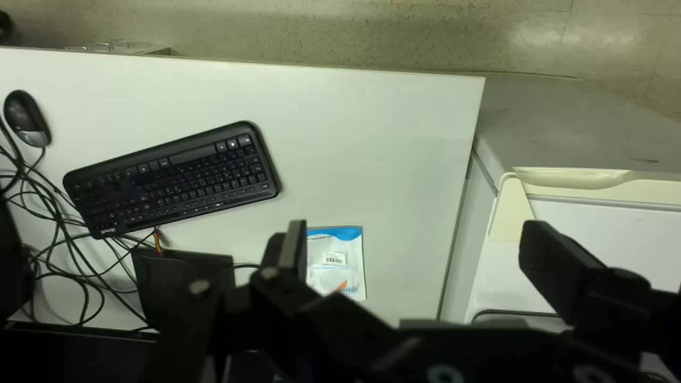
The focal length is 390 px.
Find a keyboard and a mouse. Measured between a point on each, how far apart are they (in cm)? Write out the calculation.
Keyboard: pixel (176, 177), depth ≈ 80.2 cm
Mouse: pixel (26, 117), depth ≈ 77.5 cm
Difference across the image ≈ 30.9 cm
Depth difference = 80.2 - 77.5 = 2.7 cm
Straight-line distance = √(difference across the image² + depth difference²) = √(30.9² + 2.7²) = 31.0 cm
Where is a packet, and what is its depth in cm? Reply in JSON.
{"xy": [334, 260], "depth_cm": 87.2}
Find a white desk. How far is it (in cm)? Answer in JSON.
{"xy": [383, 159], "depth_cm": 75.6}
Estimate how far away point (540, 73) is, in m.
1.37
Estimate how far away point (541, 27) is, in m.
1.31
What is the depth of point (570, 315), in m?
0.13
